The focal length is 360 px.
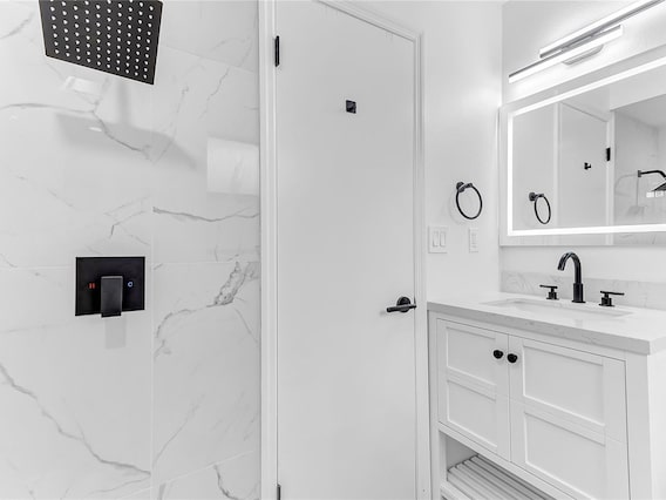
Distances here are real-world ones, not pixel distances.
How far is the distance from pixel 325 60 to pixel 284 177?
477mm

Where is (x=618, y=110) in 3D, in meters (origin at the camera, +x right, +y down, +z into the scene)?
(1.18, -0.58, 1.46)

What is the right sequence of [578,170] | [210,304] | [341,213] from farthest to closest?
[578,170] > [341,213] > [210,304]

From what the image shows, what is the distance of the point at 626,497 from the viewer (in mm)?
955

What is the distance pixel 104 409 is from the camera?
924 mm

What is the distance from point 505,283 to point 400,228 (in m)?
0.78

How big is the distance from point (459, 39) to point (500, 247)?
3.45 ft

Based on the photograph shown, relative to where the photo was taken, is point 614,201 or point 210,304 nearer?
point 210,304

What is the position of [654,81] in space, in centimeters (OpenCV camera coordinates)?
(124, -65, 135)

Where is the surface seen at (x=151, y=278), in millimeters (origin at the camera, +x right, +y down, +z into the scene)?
(-478, 76, 983)

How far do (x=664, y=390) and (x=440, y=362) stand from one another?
73 centimetres

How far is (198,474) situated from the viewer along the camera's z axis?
1.04 meters

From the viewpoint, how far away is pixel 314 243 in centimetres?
129

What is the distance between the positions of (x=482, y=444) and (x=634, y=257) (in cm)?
96

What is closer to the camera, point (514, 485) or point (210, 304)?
point (210, 304)

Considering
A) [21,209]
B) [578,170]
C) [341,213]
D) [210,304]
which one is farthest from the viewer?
[578,170]

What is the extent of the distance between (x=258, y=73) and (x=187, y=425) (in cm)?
106

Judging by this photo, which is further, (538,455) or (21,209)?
(538,455)

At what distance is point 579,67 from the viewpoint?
5.25 feet

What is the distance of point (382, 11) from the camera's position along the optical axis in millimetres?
1460

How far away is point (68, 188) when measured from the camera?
89cm

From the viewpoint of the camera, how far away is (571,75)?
1.63 metres

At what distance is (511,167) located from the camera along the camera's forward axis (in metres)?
1.84
